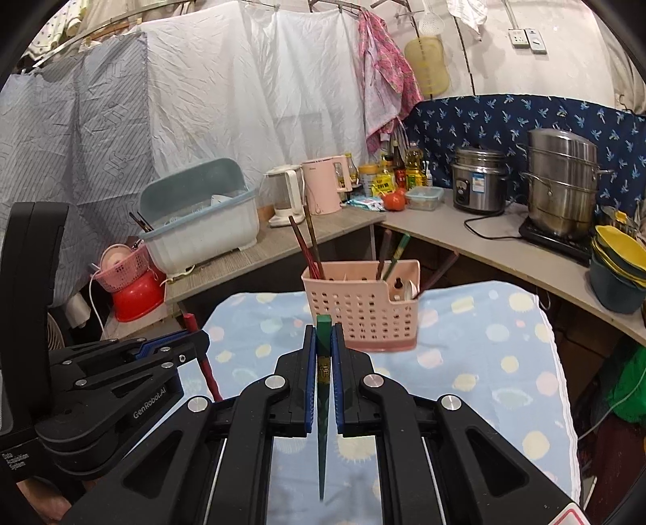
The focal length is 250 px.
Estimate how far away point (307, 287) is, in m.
0.404
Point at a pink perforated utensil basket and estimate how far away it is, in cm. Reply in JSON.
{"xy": [378, 323], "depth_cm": 39.7}
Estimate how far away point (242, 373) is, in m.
0.425
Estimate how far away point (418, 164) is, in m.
1.064
